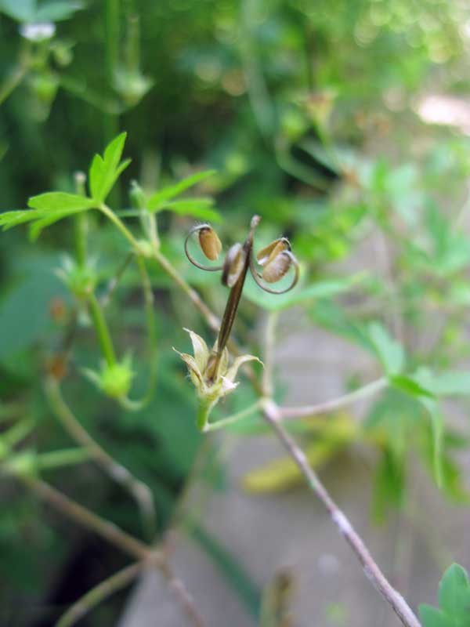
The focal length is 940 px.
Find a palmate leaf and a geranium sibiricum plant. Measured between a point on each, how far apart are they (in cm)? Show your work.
Palmate leaf: at (107, 168), depth ≈ 9.6 cm
Geranium sibiricum plant: at (233, 278), depth ≈ 8.3 cm
Gap across the image ≈ 1.7 cm
Depth gap = 9.6 - 8.3 = 1.3 cm
Straight-line distance = √(gap across the image² + depth gap²) = √(1.7² + 1.3²) = 2.1 cm
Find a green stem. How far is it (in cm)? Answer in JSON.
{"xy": [81, 224], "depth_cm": 11.0}
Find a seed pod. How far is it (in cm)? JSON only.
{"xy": [233, 265], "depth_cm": 8.2}
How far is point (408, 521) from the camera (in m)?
0.18
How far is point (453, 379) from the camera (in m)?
0.12
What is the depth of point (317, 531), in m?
0.18
